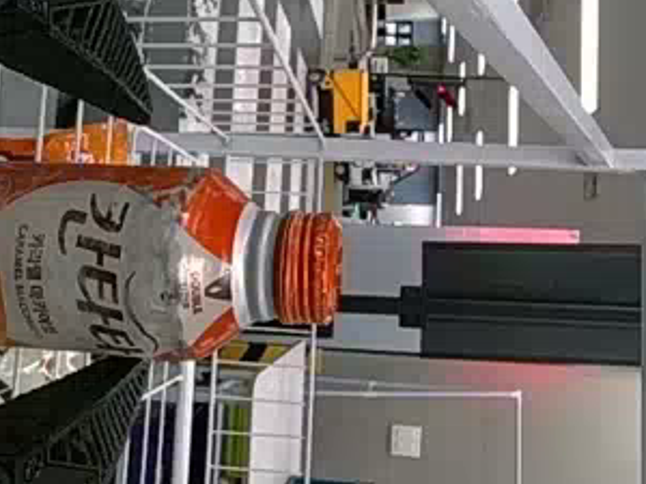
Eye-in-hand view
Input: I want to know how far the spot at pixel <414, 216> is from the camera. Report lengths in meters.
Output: 8.08 meters
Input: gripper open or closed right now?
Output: open, fingers apart around the bottle
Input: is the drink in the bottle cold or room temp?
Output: can't tell from a photo
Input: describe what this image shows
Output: A sideways view of an orange-capped bottle with a Korean label between two black gripper fingers, with white wire racks and an indoor space with ceiling lights behind it.
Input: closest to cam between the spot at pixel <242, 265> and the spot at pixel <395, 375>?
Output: the spot at pixel <242, 265>
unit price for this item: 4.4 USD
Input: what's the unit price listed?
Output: 4.4 USD
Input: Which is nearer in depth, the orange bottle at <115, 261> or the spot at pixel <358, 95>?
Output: the orange bottle at <115, 261>
